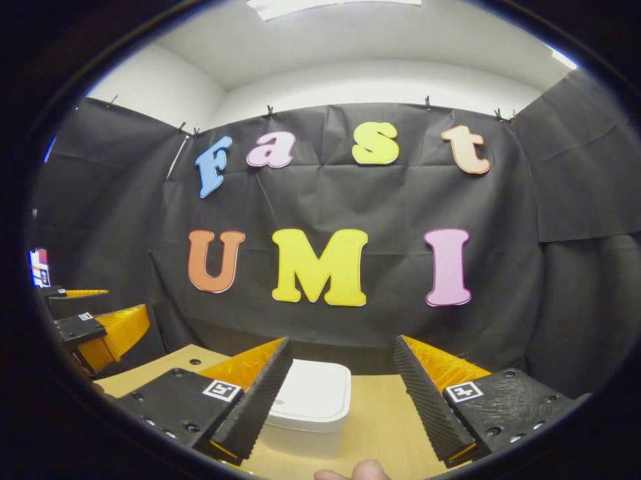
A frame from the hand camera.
1. What depth would a depth sensor at the camera report for point (193, 246)? (Unit: millimetres) Roughly is fine.
868
2. point (228, 119) or point (514, 337) nearer to camera
point (514, 337)
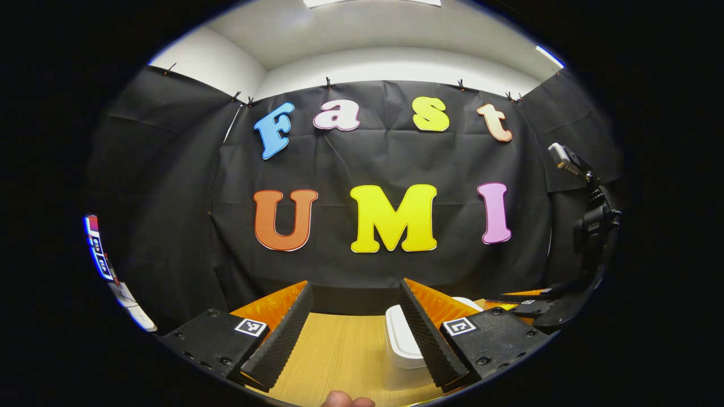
3. What depth would a depth sensor at the camera report for point (312, 272)? (Unit: millimetres) Roughly is fine.
649
4. point (374, 244) or point (250, 95) nearer to camera
point (374, 244)
